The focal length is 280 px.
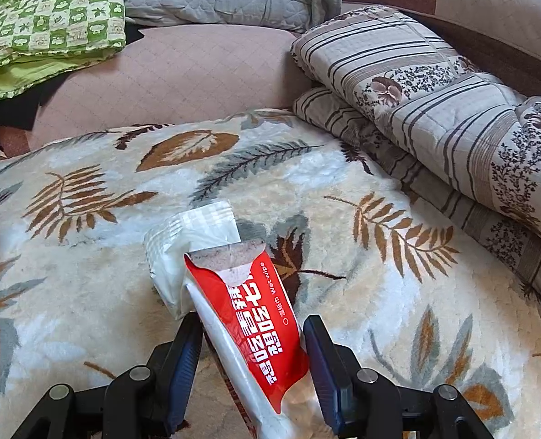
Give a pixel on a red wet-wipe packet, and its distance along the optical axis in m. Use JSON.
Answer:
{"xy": [256, 330], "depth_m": 0.101}

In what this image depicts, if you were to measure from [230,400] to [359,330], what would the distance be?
0.333 ft

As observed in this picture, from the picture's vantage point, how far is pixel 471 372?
0.150 metres

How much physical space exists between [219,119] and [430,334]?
508mm

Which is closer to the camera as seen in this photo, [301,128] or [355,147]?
[355,147]

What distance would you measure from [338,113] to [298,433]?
0.500 m

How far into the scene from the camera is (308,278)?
21.7 cm

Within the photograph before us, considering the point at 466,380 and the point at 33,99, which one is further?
the point at 33,99

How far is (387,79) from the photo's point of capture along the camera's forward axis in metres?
0.379

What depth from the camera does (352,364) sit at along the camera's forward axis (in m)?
0.081

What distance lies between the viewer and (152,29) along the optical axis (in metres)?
0.453

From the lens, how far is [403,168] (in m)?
0.392

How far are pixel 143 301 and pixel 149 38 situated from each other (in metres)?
0.520

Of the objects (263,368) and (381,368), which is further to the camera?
(381,368)

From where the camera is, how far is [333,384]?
0.070 meters

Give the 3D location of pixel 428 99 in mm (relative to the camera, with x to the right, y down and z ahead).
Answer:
(232, -181, 338)

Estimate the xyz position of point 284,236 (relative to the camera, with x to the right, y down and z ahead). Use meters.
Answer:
(0.012, 0.015, 0.254)

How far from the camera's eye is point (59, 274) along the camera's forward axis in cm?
17.9

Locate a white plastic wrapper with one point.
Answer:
(183, 248)
